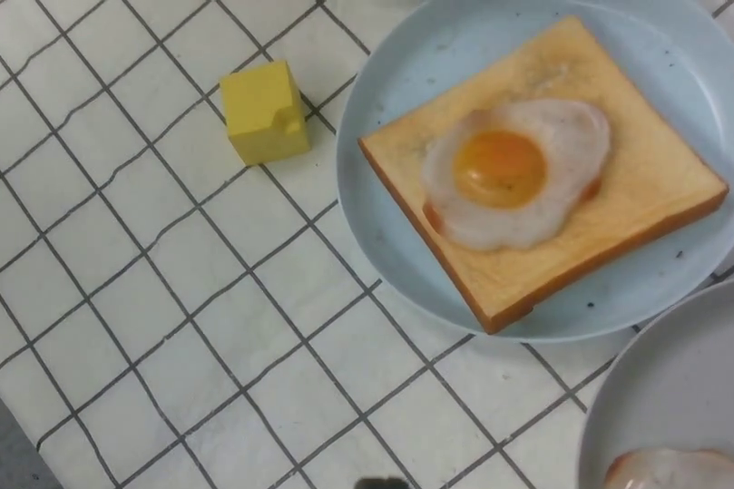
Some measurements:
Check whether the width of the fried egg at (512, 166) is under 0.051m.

No

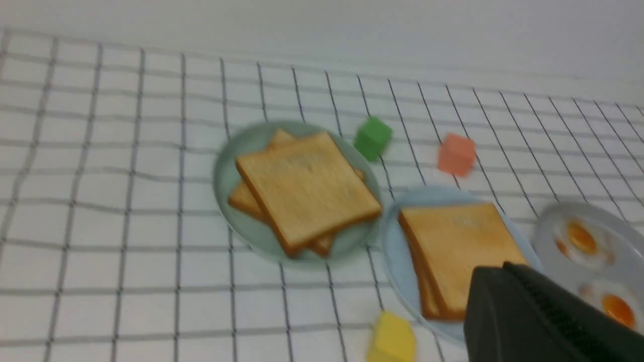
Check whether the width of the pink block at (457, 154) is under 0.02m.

No

